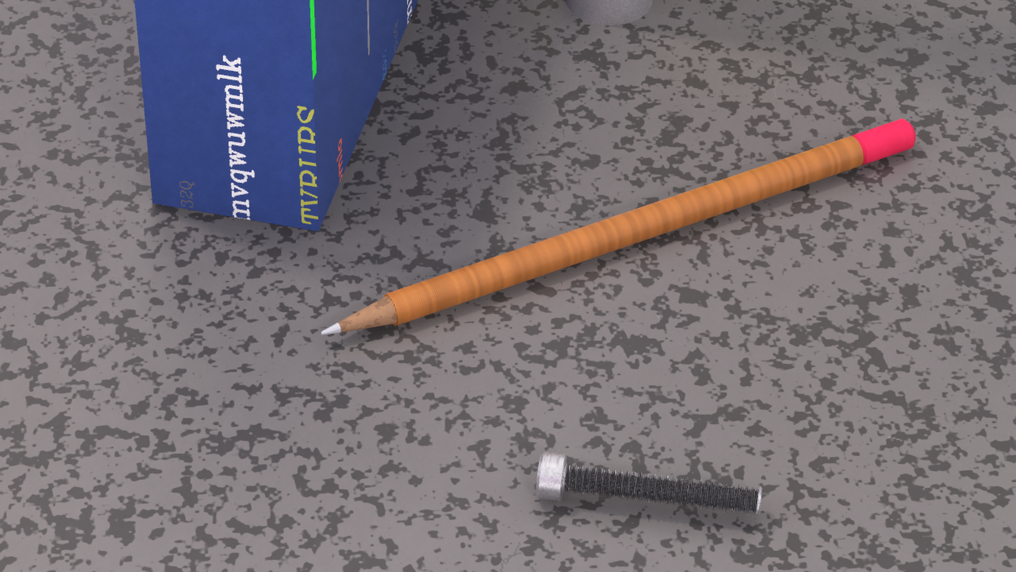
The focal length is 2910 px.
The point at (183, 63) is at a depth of 61.0 centimetres.
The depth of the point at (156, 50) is 61.0 centimetres.
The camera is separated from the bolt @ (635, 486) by 57.1 centimetres.
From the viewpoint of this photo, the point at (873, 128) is 65.4 centimetres away.
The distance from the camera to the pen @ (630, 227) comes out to 62.8 centimetres.
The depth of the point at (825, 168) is 64.5 centimetres.
